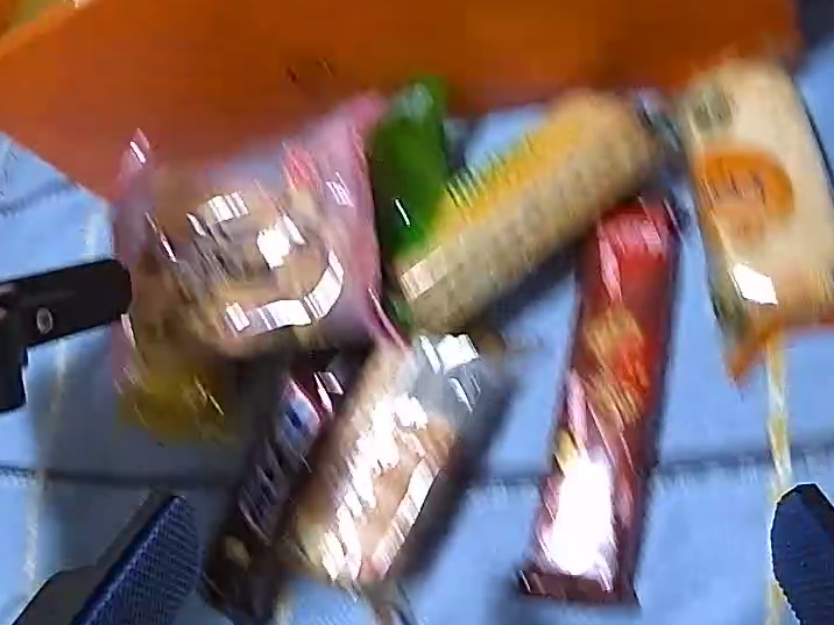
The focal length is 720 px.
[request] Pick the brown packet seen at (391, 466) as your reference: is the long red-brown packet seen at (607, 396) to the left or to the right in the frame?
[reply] right
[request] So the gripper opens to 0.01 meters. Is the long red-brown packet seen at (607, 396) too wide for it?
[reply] yes
